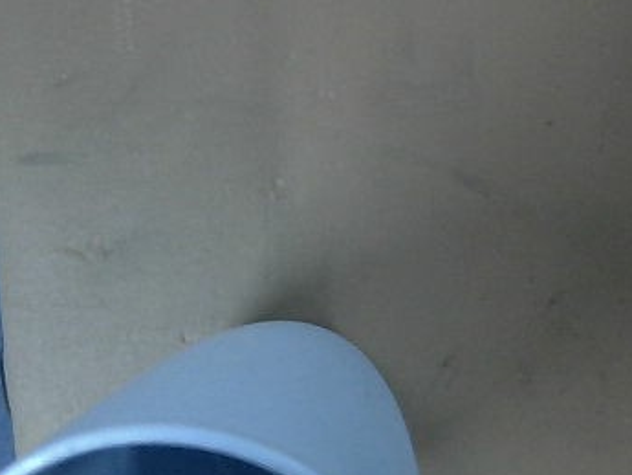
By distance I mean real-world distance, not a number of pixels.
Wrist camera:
A straight line from the spot at (x=321, y=334) to the spot at (x=581, y=99) would be 3 inches long.
The camera's distance to the spot at (x=581, y=99) comes out to 8 inches.
The distance from the camera to the spot at (x=321, y=334) is 8 inches.
From the viewpoint of this photo, the spot at (x=156, y=11) is 8 inches away.
The spot at (x=325, y=268) appears at a camera distance of 9 inches.
Straight-line distance, the spot at (x=171, y=184) to the spot at (x=552, y=116): 4 inches.
The distance between the lens and the spot at (x=171, y=184) is 9 inches.
The range from the camera to the spot at (x=552, y=116) is 8 inches.
